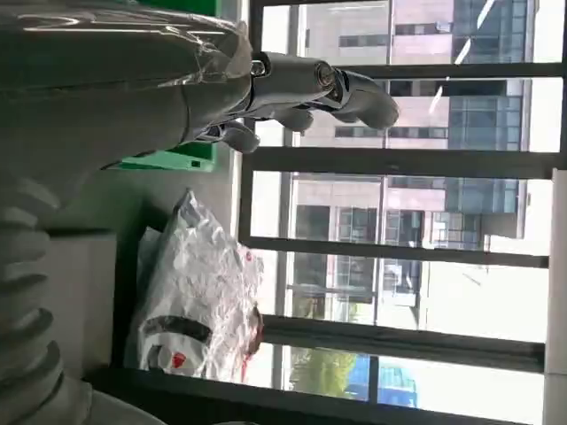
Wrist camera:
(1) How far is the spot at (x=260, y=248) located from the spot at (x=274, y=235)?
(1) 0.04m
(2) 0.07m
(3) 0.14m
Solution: (2) 0.07m
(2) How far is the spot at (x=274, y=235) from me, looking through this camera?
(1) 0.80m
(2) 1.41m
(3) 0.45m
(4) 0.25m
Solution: (2) 1.41m
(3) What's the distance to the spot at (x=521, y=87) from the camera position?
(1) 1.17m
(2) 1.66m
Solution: (1) 1.17m
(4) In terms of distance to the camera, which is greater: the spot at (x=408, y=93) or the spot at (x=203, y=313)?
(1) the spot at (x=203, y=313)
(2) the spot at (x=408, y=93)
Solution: (2) the spot at (x=408, y=93)
